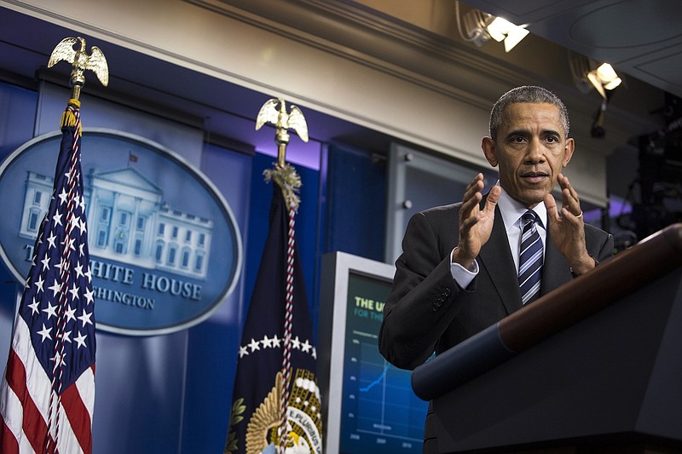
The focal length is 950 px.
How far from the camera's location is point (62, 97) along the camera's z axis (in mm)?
4547

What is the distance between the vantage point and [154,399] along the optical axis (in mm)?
4500

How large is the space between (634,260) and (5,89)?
4.10 metres

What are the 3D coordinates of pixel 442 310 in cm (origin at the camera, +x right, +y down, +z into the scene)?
(17, 14, 157)

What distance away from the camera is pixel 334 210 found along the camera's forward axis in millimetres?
5238

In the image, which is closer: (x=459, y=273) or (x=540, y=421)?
(x=540, y=421)

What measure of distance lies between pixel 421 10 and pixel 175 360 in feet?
7.60

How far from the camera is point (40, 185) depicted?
171 inches

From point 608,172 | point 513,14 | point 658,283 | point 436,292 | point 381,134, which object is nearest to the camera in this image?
point 658,283

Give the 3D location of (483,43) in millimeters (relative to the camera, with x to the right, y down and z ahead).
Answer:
(823, -1056, 5477)

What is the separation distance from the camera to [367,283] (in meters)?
4.89

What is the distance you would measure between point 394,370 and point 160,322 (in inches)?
47.8

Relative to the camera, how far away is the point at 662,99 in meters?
6.50

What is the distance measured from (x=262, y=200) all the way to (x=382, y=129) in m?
0.77

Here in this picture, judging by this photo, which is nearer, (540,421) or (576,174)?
(540,421)

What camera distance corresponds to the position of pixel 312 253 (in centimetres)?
529

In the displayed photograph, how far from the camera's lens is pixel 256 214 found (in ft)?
17.2

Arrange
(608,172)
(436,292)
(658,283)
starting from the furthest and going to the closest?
(608,172) → (436,292) → (658,283)

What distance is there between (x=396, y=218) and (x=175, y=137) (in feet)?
4.25

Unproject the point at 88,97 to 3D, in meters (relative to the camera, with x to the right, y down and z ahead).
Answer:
(-1.23, -0.63, 4.63)

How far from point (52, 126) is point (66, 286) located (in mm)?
1030

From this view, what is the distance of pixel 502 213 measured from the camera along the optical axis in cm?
193
